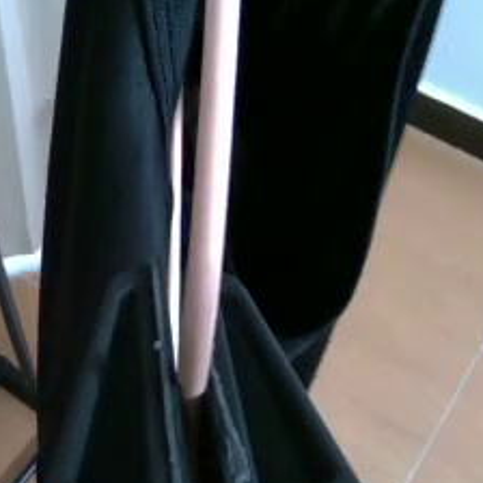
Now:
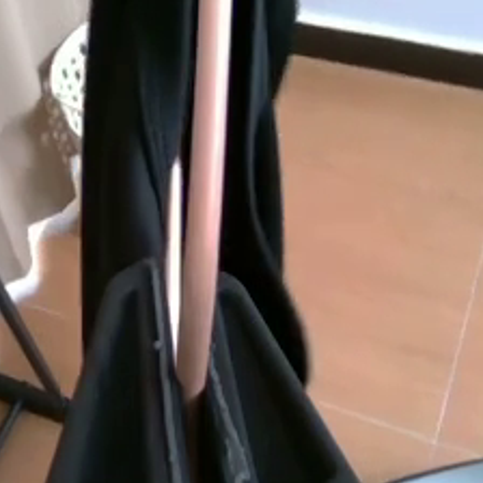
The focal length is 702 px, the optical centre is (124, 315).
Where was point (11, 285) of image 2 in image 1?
[13, 258]
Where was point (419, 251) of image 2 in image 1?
[422, 326]
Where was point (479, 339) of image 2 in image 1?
[457, 429]
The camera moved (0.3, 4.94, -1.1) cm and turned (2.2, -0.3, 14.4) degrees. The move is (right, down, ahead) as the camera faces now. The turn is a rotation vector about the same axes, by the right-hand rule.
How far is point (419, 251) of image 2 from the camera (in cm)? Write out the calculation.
In image 1: (422, 326)
Lens distortion: small
Without the rotation = (422, 326) rotated by (-2.2, 0.3, -14.4) degrees = (423, 278)
Parallax in y = 278 − 251 = 27 px
Pixels from centre = 278 − 315 = -37 px
Depth = (focal length × move down − pixels from centre × move ahead) ÷ parallax = (702 × 4.94 − (-37) × (-1.1)) ÷ 27 = (3467.88 − 40.7) ÷ 27 = 3427.18 ÷ 27 = 126.9 cm
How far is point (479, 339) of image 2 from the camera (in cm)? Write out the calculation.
In image 1: (457, 429)
Lens distortion: small
Without the rotation = (457, 429) rotated by (-2.2, 0.3, -14.4) degrees = (484, 369)
Parallax in y = 369 − 339 = 30 px
Pixels from centre = 369 − 315 = 54 px
Depth = (focal length × move down − pixels from centre × move ahead) ÷ parallax = (702 × 4.94 − 54 × (-1.1)) ÷ 30 = (3467.88 − (-59.4)) ÷ 30 = 3527.28 ÷ 30 = 117.6 cm
